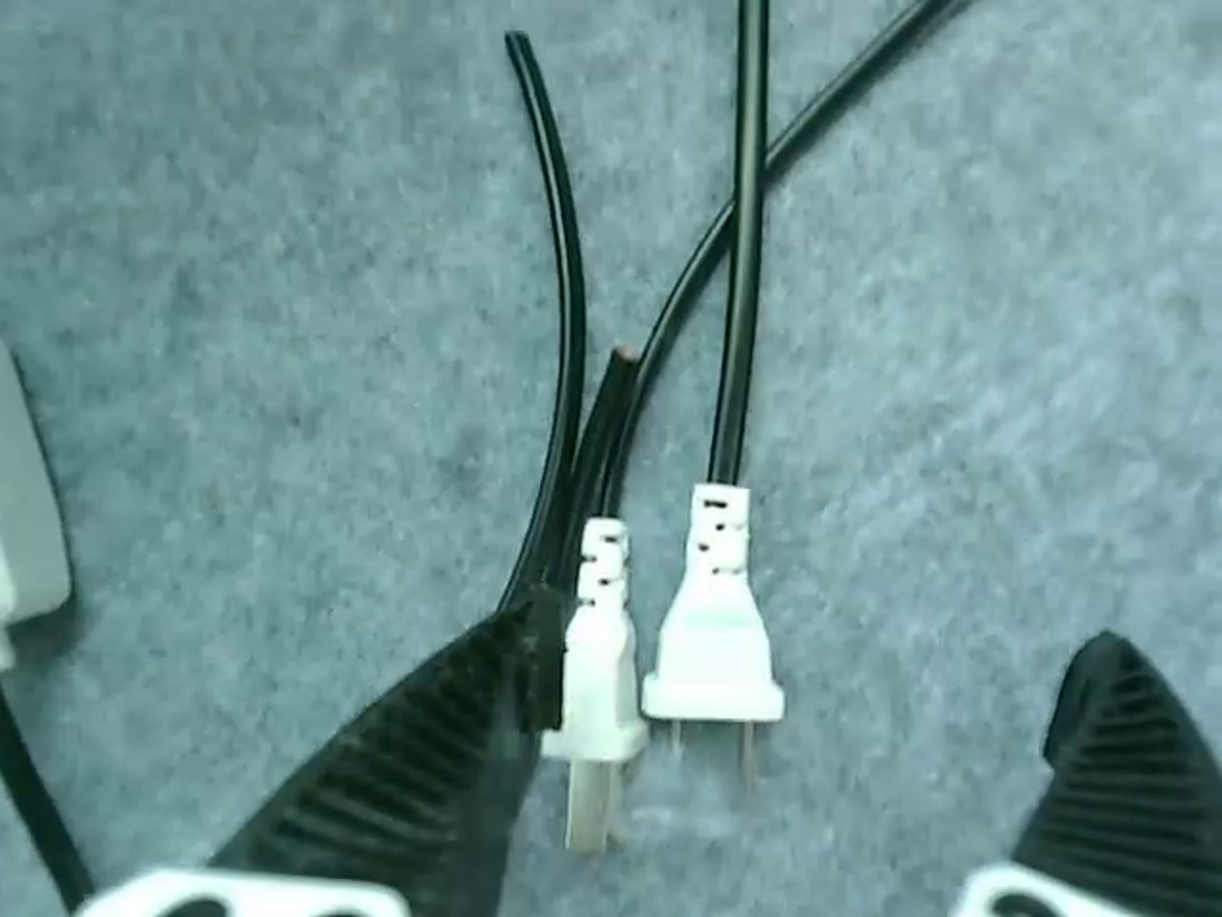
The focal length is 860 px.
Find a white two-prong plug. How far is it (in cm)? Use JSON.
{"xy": [600, 736], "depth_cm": 13.6}
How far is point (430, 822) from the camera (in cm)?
8.5
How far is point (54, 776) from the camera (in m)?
0.15
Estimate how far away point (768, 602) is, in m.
0.16
